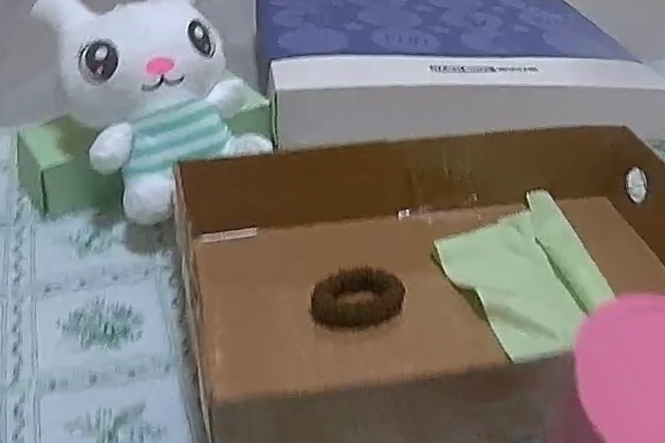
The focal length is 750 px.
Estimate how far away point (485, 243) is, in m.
0.489
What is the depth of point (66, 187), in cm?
52.7
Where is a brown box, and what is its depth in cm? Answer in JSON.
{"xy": [299, 397], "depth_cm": 31.7}
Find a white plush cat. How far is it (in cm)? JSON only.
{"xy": [142, 76], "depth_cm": 47.9}
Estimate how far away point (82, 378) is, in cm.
41.2
